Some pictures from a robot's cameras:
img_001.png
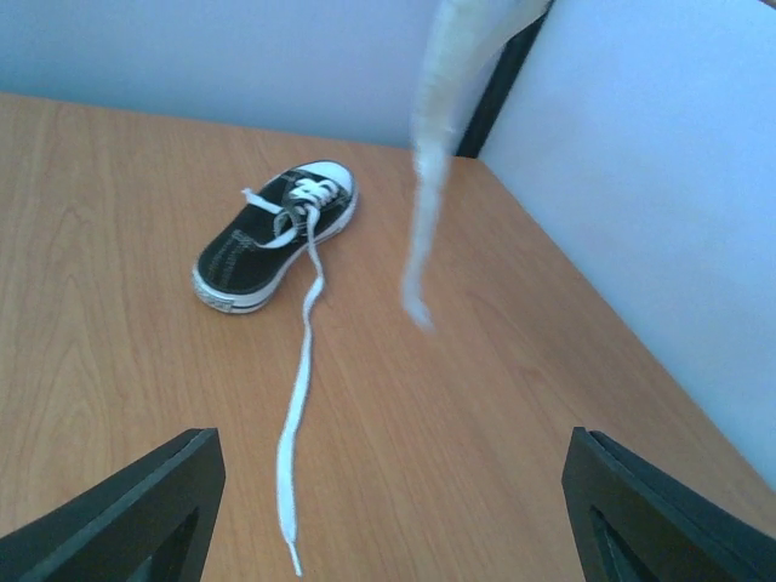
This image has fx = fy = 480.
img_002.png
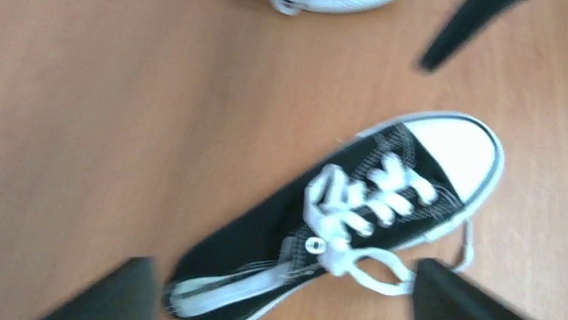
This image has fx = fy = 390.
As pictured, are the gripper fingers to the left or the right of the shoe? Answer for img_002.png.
left
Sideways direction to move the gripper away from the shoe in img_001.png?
right
